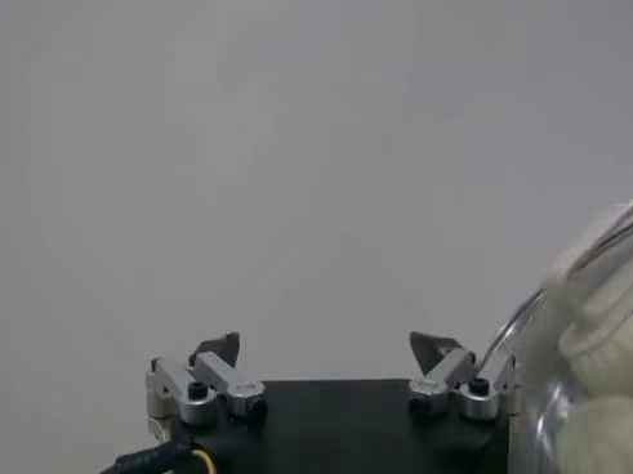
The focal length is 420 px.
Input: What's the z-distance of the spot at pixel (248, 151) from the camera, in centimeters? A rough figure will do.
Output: 62
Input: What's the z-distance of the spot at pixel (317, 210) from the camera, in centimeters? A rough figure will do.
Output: 62
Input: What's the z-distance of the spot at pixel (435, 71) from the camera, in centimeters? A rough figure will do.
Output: 62
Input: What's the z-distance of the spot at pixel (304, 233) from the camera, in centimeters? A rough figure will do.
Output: 61
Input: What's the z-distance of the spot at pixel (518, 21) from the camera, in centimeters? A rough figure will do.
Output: 62
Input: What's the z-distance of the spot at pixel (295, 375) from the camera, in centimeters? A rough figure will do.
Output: 60
